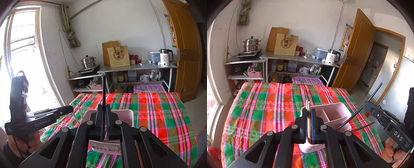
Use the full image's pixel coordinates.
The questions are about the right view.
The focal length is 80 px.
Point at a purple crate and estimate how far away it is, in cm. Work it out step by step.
Position in the image: (308, 81)
Opposite edges: (292, 79), (322, 82)
Apparent size = √((322 - 292)² + (82 - 79)²) = 30 px
Real size ≈ 53.6 cm
Distance from the camera = focal length × real size / apparent size = 80 × 53.6 / 30 = 142.9 cm
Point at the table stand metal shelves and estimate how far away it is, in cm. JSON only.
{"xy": [297, 59], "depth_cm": 98.7}
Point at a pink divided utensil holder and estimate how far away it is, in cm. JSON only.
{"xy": [331, 113], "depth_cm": 25.2}
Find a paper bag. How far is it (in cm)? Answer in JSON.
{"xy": [286, 44], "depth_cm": 95.0}
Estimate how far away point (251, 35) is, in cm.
83.4
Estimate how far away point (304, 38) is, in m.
1.186
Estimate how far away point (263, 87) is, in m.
0.411
